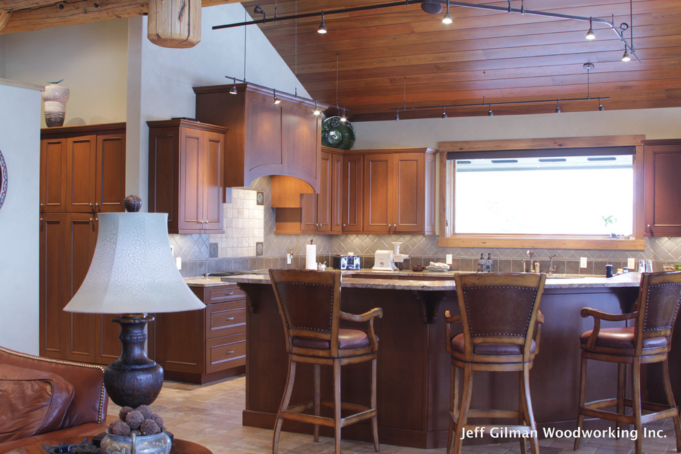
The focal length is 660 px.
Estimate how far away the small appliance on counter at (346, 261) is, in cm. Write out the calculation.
Endpoints: (332, 262), (360, 263)
Real size ≈ 34.1 cm
Apparent size = √((360 - 332)² + (263 - 262)²) = 28 px
Depth = focal length · real size / apparent size = 660 · 34.1 / 28 = 803.8 cm
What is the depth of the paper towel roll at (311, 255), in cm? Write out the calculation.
Endpoints: (311, 243), (311, 269)
Real size ≈ 25.9 cm
Apparent size = 269 - 243 = 26 px
Depth = focal length · real size / apparent size = 660 · 25.9 / 26 = 657.5 cm
